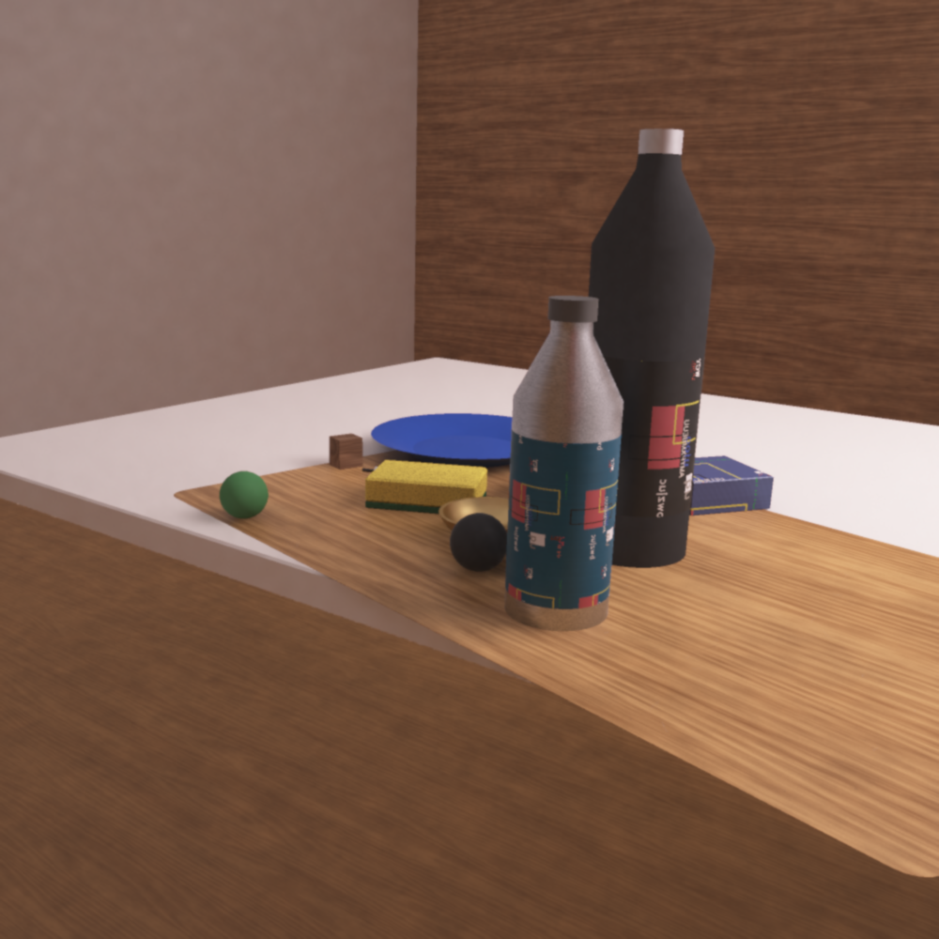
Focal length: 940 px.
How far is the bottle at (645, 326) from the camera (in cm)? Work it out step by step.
Actual size ≈ 31.2 cm
Endpoints: (624, 566), (663, 129)
Size in pixels = √((663 - 624)² + (566 - 129)²) = 439 px
Distance from the camera = focal length · actual size / size in pixels = 940 · 31.2 / 439 = 66.8 cm
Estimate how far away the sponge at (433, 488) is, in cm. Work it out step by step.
Actual size ≈ 10.6 cm
Endpoints: (365, 483), (486, 492)
Size in pixels = √((486 - 365)² + (492 - 483)²) = 121 px
Distance from the camera = focal length · actual size / size in pixels = 940 · 10.6 / 121 = 82.3 cm
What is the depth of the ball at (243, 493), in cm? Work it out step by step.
Actual size ≈ 3.8 cm
Endpoints: (227, 477), (260, 511)
Size in pixels = √((260 - 227)² + (511 - 477)²) = 47 px
Distance from the camera = focal length · actual size / size in pixels = 940 · 3.8 / 47 = 76.0 cm
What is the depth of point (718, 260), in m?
3.811
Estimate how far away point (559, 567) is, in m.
0.579
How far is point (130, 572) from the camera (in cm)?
234.7
